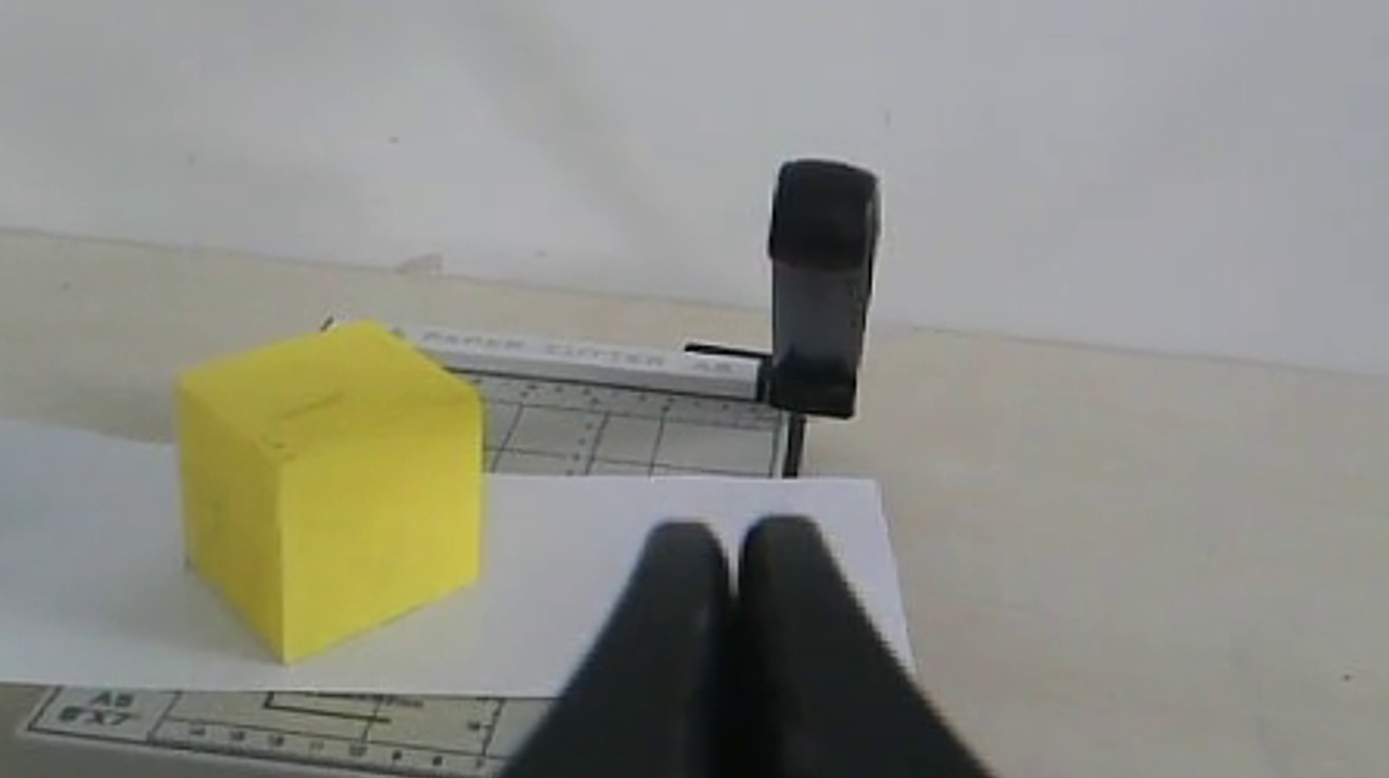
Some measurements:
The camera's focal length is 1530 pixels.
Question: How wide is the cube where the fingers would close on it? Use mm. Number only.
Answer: 88

